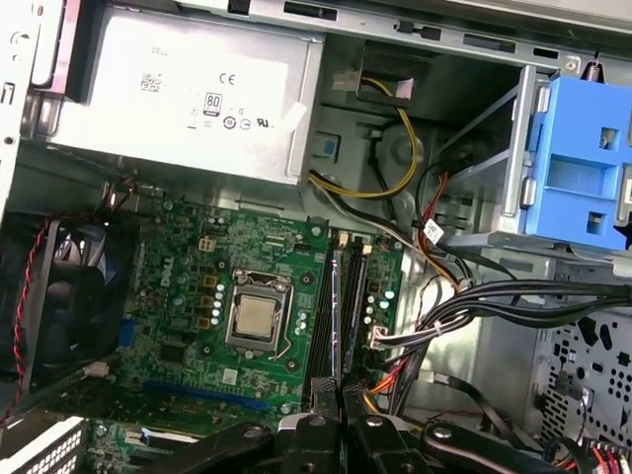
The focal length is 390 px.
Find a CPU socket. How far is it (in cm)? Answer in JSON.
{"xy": [262, 295], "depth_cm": 33.7}
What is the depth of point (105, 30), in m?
0.204
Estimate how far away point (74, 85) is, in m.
0.198
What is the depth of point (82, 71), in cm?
20.1
